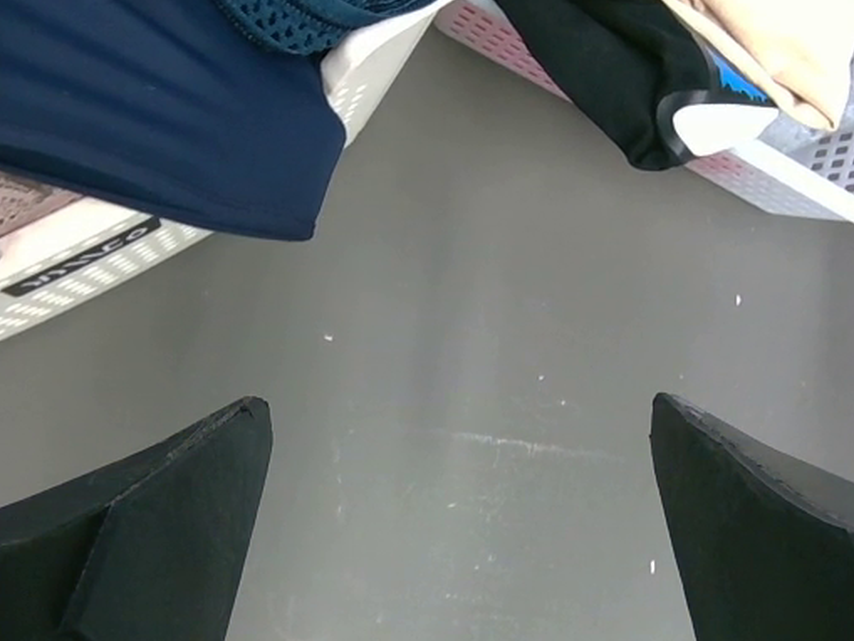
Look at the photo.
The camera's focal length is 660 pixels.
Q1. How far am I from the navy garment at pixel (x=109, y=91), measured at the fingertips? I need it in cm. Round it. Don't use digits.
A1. Eleven centimetres.

